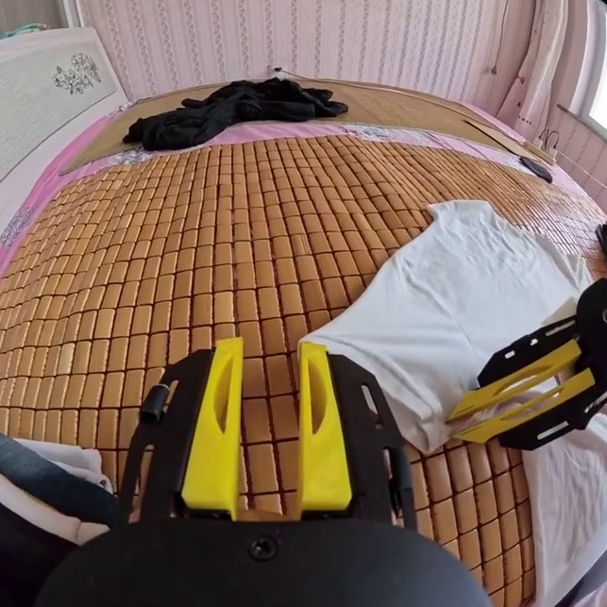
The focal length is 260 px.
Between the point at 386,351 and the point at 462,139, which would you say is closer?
the point at 386,351

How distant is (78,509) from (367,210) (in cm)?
56.1

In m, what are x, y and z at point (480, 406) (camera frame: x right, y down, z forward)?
(0.172, 0.091, 0.209)

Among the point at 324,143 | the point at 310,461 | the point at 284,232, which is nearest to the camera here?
the point at 310,461

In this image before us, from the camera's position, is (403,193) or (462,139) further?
(462,139)

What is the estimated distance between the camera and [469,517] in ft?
0.592

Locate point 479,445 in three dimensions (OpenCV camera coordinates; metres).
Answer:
(0.196, 0.144, 0.226)

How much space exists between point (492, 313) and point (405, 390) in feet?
0.659

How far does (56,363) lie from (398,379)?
0.421 metres

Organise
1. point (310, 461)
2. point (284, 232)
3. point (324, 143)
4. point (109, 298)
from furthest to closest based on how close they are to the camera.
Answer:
point (324, 143) → point (284, 232) → point (109, 298) → point (310, 461)

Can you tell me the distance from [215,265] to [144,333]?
0.132 metres

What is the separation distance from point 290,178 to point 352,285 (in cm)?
29.2

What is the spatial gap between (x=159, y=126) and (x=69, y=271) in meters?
0.558

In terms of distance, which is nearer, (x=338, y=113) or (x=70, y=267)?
(x=70, y=267)

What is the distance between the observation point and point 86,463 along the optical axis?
167mm

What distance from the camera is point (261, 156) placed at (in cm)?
57.6

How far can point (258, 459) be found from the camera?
21.2 centimetres

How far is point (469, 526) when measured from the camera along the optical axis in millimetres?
175

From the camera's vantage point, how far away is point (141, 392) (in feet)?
0.784

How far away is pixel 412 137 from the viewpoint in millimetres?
765

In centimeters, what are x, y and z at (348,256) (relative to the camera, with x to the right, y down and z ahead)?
(6.5, -6.8, 37.6)

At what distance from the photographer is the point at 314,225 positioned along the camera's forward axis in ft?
1.359

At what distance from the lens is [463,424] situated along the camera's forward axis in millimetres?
225
